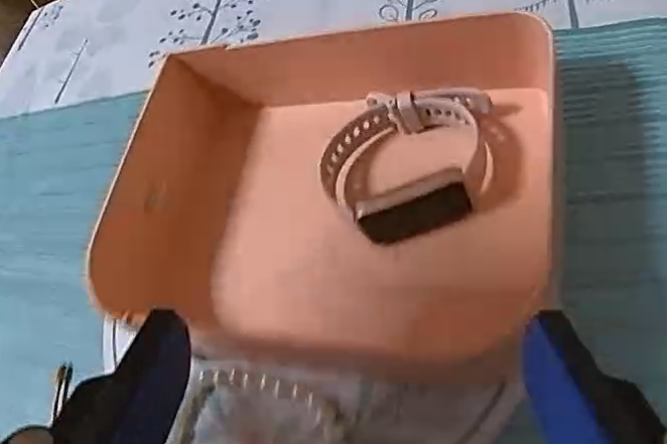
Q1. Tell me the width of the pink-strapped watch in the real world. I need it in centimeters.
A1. Approximately 7.1 cm.

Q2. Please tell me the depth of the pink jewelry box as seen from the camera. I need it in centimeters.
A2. Approximately 27.4 cm.

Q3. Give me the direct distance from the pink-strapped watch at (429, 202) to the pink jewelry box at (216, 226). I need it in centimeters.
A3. Approximately 10.6 cm.

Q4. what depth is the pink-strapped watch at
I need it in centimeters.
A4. Approximately 22.0 cm.

